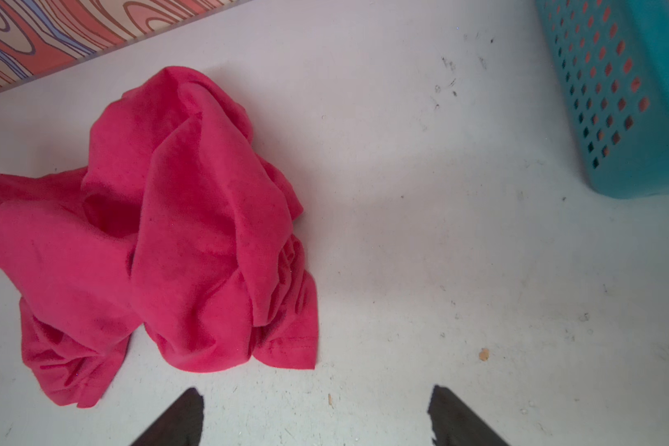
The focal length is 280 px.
If the gripper were to line up with the teal basket located at x=643, y=134, would it shift left or right?
Answer:
right
How much more forward travel do the fingers need to be level with the teal basket located at x=643, y=134 (centimetres)? Digits only.
Answer:
7.7
